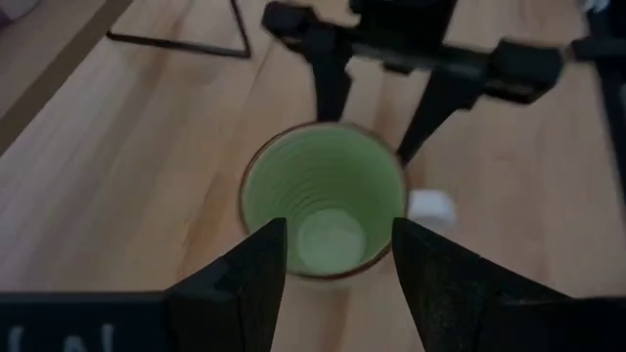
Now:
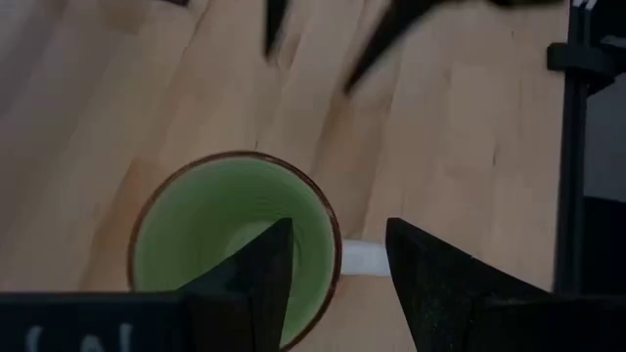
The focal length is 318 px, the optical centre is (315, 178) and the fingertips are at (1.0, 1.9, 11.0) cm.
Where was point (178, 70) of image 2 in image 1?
[244, 106]
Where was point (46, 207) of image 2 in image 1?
[148, 215]
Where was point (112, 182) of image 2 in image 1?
[199, 192]
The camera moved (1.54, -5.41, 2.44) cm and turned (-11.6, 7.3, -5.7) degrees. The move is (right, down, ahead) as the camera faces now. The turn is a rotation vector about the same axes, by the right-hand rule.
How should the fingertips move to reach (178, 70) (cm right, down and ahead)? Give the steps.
In image 1: (244, 106)
Lens distortion: small
With the camera's turn undone = (244, 106) rotated by (11.6, -7.3, 5.7) degrees = (205, 20)
Shift in y = 20 − 70 = -50 px
Pixels from centre = 20 − 178 = -158 px
Depth = (focal length × move down − pixels from centre × move ahead) ÷ shift = (318 × (-5.41) − (-158) × 2.44) ÷ (-50) = (-1720.38 − (-385.52)) ÷ (-50) = -1334.86 ÷ (-50) = 26.7 cm
Right of the camera = (x − centre x) × depth ÷ focal length = (178 − 315) × 26.7 ÷ 318 = -11.5 cm
Down from the camera = (y − centre y) × depth ÷ focal length = (70 − 178) × 26.7 ÷ 318 = -9.1 cm
Offset = (right, down, depth) − fingertips = (-11.5, -9.1, 26.7) − (1.0, 1.9, 11.0) = (-12.5, -11.0, 15.7) cm
Would the fingertips close on that exact spot? no
